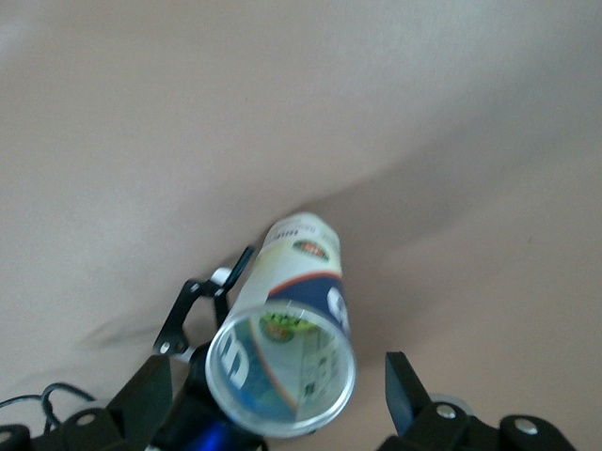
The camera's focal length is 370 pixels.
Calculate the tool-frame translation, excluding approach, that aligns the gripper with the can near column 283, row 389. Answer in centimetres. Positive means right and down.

[-0.1, 5.1]

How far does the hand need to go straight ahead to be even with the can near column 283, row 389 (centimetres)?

6.2

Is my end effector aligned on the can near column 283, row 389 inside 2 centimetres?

no

